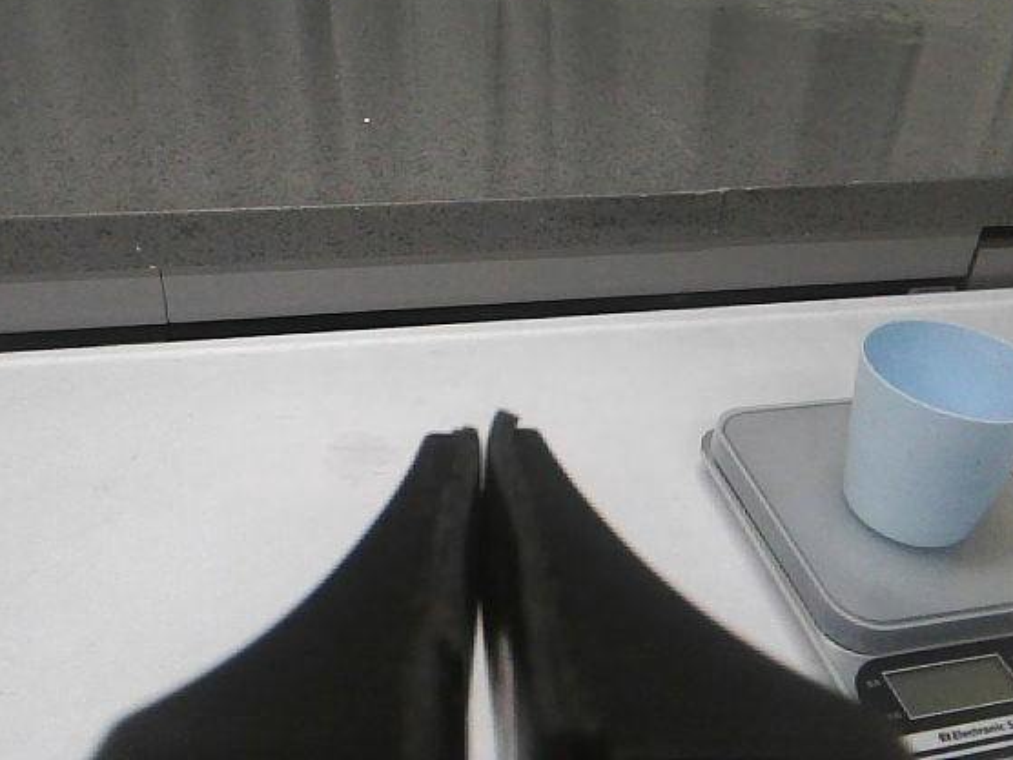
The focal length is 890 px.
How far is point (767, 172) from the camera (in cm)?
62.5
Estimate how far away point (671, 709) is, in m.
0.061
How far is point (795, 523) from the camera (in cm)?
41.6
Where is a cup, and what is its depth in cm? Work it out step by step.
Pixel: (919, 458)
Edge pixels: (921, 545), (965, 327)
Apparent size = sqrt((965 - 921)**2 + (545 - 327)**2) = 222 px
Real size ~ 9.9 cm
Depth = focal length * real size / apparent size = 890 * 9.9 / 222 = 39.7 cm
